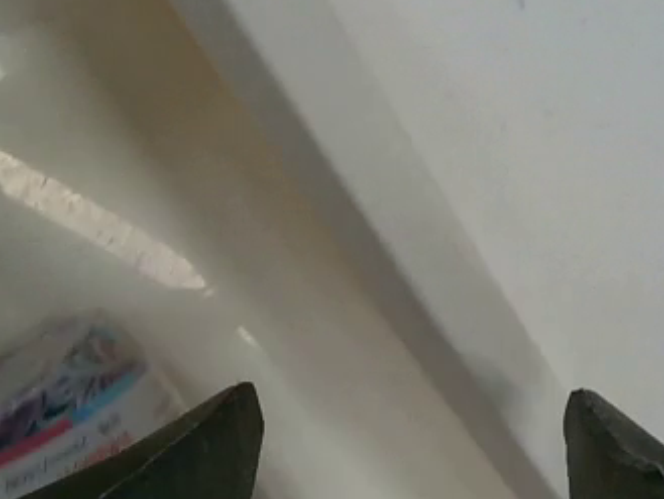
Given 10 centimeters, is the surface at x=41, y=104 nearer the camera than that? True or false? False.
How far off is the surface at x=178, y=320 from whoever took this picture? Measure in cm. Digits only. 22.8
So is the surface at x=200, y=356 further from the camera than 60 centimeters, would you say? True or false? False.
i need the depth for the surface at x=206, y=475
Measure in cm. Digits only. 11.9
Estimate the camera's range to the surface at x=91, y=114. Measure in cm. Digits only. 21.7
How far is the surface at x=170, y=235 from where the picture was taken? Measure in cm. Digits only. 22.6
